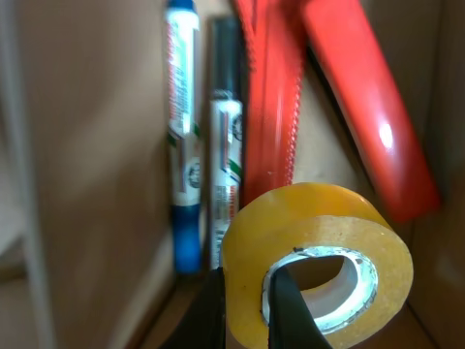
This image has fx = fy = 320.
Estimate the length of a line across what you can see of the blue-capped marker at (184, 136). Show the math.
Physical span ≈ 1.5 cm
Edges: (169, 136), (198, 136)
Span in the image = 198 − 169 = 29 px
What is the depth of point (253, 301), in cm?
8.5
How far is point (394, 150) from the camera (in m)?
0.133
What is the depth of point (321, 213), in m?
0.083
